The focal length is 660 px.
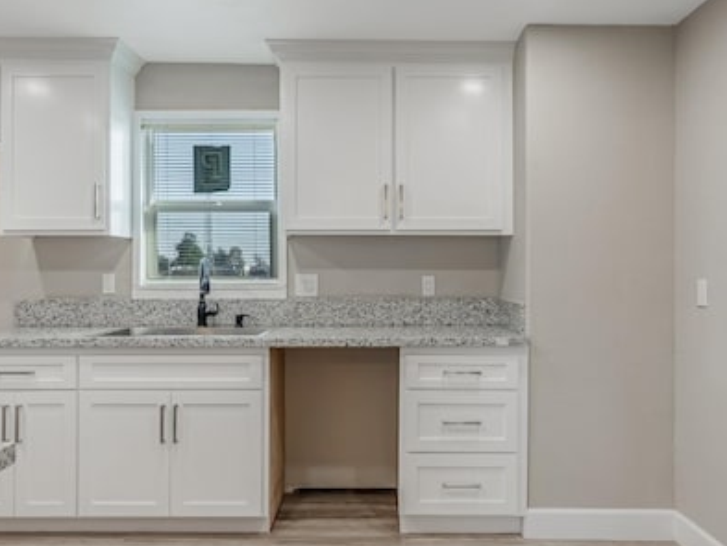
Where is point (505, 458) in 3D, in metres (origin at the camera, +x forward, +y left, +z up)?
(3.05, -0.66, -0.85)

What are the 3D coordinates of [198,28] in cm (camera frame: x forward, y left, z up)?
(320, 79, 117)

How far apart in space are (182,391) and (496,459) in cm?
148

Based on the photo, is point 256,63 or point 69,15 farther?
point 256,63

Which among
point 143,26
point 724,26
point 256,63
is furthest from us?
point 256,63

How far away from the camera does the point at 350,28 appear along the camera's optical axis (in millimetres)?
3166

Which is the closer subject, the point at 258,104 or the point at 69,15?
the point at 69,15

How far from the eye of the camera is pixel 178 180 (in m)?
3.83

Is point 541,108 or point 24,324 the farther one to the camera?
point 24,324

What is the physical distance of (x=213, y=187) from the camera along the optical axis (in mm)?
3810

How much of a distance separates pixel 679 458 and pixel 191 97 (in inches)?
123

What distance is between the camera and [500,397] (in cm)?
306

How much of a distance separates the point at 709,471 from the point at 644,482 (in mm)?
354

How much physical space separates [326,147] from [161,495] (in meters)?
1.84

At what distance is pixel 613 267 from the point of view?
3.05 m

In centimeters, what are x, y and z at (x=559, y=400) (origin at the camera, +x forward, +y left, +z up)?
(305, -91, -59)

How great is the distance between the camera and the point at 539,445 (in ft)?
10.0

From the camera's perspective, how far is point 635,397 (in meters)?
3.05

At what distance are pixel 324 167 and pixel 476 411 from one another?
1421 mm

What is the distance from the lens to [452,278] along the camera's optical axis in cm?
368

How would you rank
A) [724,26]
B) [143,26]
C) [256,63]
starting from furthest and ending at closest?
1. [256,63]
2. [143,26]
3. [724,26]

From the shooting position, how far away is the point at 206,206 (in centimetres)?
382

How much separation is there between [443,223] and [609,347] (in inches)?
39.4
